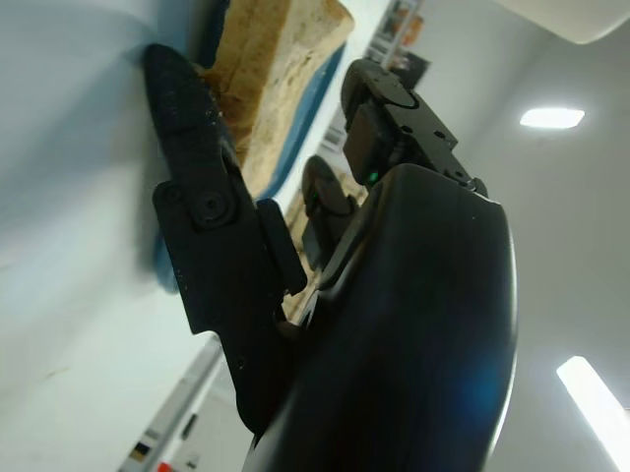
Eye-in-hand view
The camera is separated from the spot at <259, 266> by 7 cm.
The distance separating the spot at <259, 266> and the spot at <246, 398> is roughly 3 cm.
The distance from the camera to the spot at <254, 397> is 7 cm.
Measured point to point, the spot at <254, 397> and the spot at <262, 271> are 3 cm apart.
